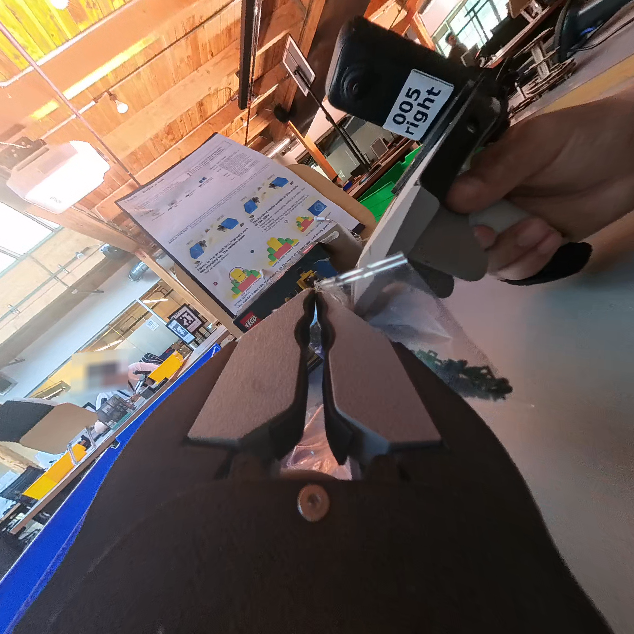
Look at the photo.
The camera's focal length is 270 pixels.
The spot at pixel 12,263 or the spot at pixel 471,295: which one is nearer the camera?
A: the spot at pixel 12,263
B: the spot at pixel 471,295
B: the spot at pixel 471,295
Does the spot at pixel 549,94 sit beyond the 40 cm mark from the camera?
A: Yes
B: No
A: Yes
Check whether the distance from the camera to the spot at pixel 393,174 exceeds 40 cm.
A: Yes
B: No
A: Yes
If you stretched a string from the spot at pixel 27,478 straight to the spot at pixel 549,94, how long would it be?
A: 902.3 cm
B: 1467.4 cm
C: 554.9 cm
C: 554.9 cm
